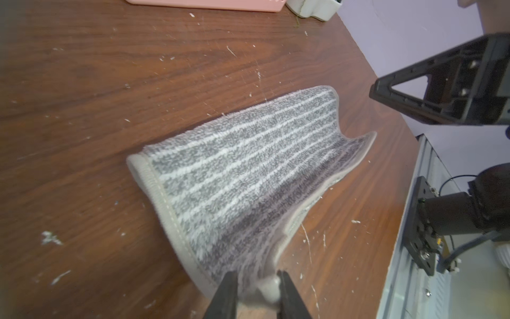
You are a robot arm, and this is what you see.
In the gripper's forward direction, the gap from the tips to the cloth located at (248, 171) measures 3.2 inches.
